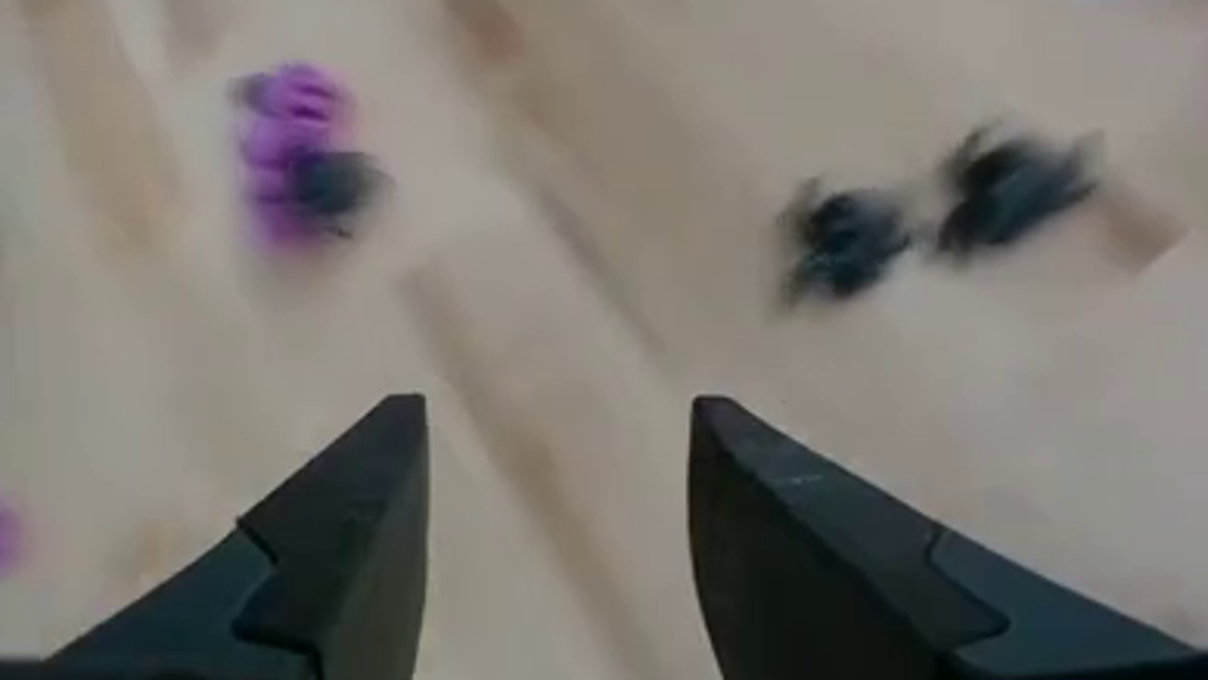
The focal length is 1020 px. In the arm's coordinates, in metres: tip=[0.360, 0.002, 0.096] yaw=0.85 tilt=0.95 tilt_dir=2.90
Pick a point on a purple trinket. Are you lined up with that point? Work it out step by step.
Purple trinket: pixel (296, 150)
Spot straight below the gripper: (826, 589)
Error right in the picture ≈ -0.121 m
Error up in the picture ≈ 0.125 m
Picture right, in the arm's axes = (cos(yaw), sin(yaw)) = (cos(0.85), sin(0.85)) = (0.660, 0.751)
Picture up, in the arm's axes = (-sin(yaw), cos(yaw)) = (-0.751, 0.660)
Move = error right × picture right + error up × picture up = -0.121 × (0.660, 0.751) + 0.125 × (-0.751, 0.660) = (-0.174, -0.008) m
Target = tip + move = (0.360, 0.002) + (-0.174, -0.008) = (0.186, -0.006) m
Length of the move = √((-0.174)² + (-0.008)²) = 0.174 m
Lined up (within 0.02 m)? 0.174 ≥ 0.02, so no
